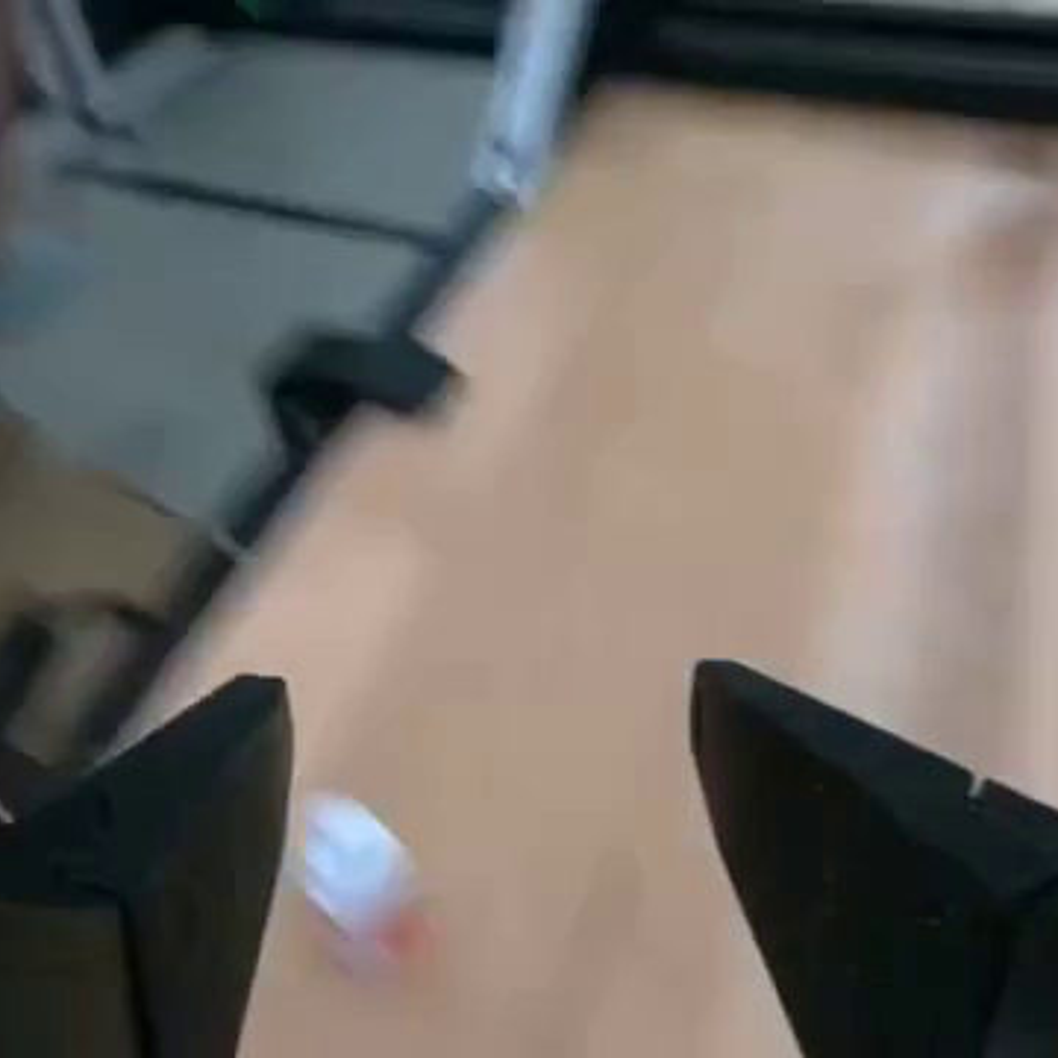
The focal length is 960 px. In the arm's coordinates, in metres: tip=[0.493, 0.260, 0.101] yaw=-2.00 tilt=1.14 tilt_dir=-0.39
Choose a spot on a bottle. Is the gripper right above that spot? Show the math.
Bottle: at (354, 880)
Spot straight below the gripper: (508, 1003)
Error right in the picture ≈ -0.025 m
Error up in the picture ≈ 0.008 m
Picture right, in the arm's axes = (cos(yaw), sin(yaw)) = (cos(-2.00), sin(-2.00)) = (-0.416, -0.909)
Picture up, in the arm's axes = (-sin(yaw), cos(yaw)) = (0.909, -0.416)
Move = error right × picture right + error up × picture up = -0.025 × (-0.416, -0.909) + 0.008 × (0.909, -0.416) = (0.018, 0.019) m
Goal = tip + move = (0.493, 0.260) + (0.018, 0.019) = (0.511, 0.279) m
Distance to move = √(0.018² + 0.019²) = 0.026 m
Lined up (within 0.02 m)? 0.026 ≥ 0.02, so no
